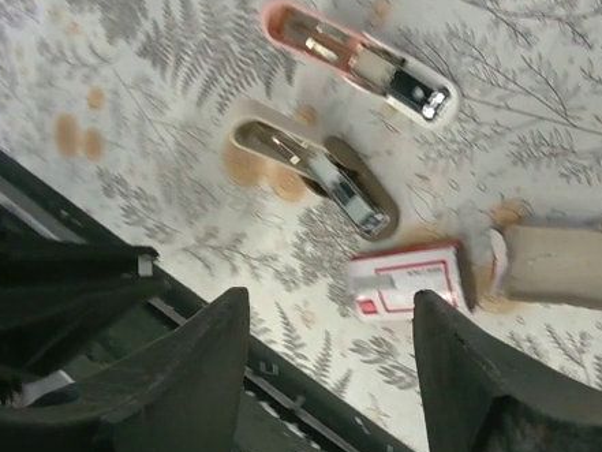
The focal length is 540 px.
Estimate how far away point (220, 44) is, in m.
0.367
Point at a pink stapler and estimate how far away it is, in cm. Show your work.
Location: (377, 68)
Endpoints: (264, 6), (456, 113)
Size in pixels = sqrt((456 - 264)**2 + (113 - 6)**2) = 220 px
Real size ~ 11.0 cm
Distance = focal length * real size / size in pixels = 540 * 11.0 / 220 = 27.0 cm
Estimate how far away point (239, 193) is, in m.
0.373
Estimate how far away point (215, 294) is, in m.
0.397
